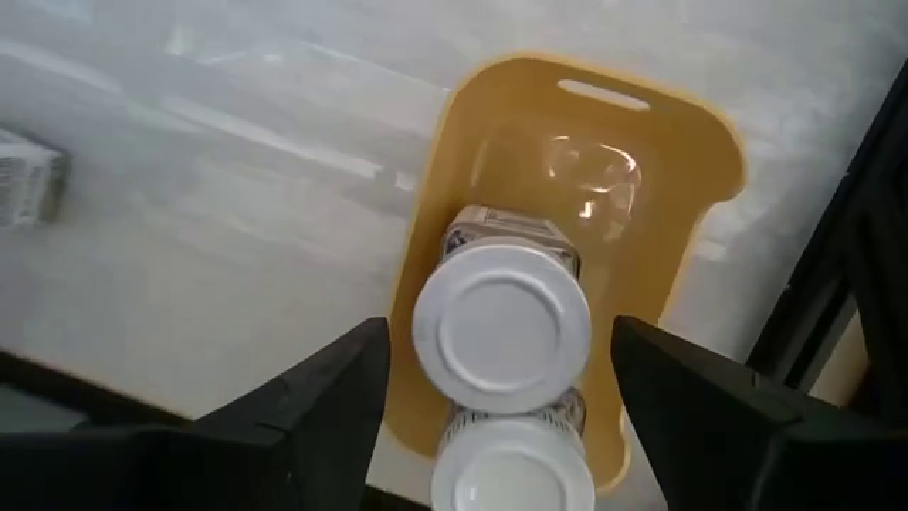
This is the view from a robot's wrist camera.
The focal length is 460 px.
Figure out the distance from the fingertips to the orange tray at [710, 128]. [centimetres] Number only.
10.2
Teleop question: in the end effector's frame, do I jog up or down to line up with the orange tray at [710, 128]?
up
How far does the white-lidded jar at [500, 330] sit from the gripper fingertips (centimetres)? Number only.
1.0
